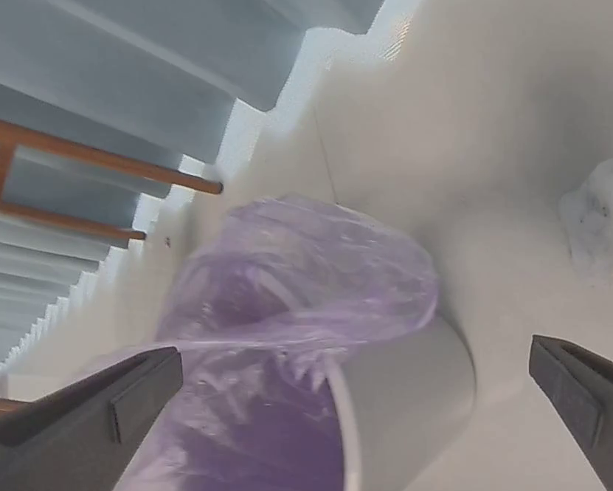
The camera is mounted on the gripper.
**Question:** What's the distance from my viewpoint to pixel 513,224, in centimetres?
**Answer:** The camera is 36.2 cm from pixel 513,224.

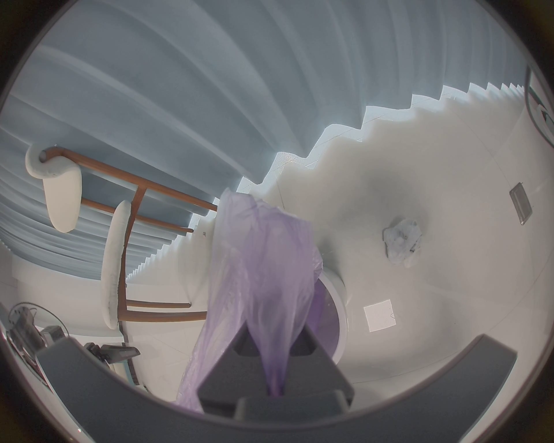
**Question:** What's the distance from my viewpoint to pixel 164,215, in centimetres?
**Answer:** The camera is 65.8 cm from pixel 164,215.

